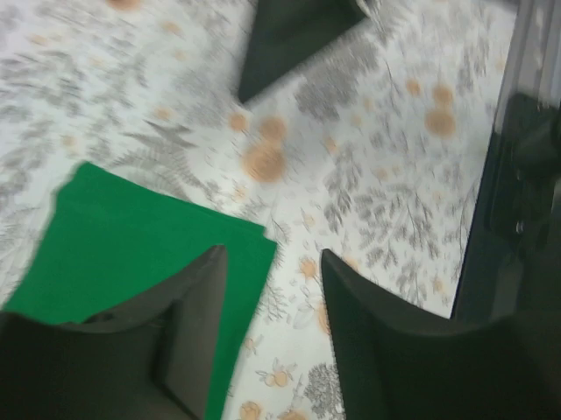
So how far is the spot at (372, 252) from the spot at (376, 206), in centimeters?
approximately 5.1 centimeters

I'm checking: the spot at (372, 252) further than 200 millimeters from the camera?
yes

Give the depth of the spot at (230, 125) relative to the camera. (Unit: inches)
approximately 14.7 inches

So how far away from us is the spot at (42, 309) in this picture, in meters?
approximately 0.277 meters

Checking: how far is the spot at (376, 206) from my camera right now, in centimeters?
approximately 36.7 centimeters

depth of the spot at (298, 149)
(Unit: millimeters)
approximately 375 millimeters

